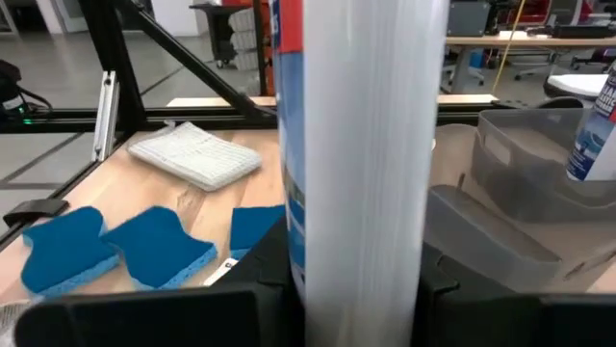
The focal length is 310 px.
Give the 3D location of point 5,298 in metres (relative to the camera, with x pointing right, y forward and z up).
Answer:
(-0.259, 0.263, -0.104)

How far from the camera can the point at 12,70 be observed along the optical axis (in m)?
0.531

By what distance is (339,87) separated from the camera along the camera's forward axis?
0.156 feet

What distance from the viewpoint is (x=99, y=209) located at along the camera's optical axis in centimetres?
36.5

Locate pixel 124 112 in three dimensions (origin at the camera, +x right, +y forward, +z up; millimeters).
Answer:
(-321, 535, 109)

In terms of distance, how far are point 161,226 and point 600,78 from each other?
2241 mm

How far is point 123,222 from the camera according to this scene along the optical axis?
346mm

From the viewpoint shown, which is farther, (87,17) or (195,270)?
(87,17)

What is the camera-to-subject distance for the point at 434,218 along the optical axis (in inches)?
10.25

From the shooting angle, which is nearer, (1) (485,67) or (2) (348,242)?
(2) (348,242)

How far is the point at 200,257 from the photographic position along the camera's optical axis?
284 mm

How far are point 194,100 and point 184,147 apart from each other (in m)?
0.260

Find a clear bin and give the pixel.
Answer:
(520, 194)

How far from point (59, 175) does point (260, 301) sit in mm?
2548

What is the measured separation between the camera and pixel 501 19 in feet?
6.889

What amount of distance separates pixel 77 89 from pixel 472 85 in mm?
3962

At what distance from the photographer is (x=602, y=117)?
338 mm

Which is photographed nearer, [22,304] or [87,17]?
[22,304]
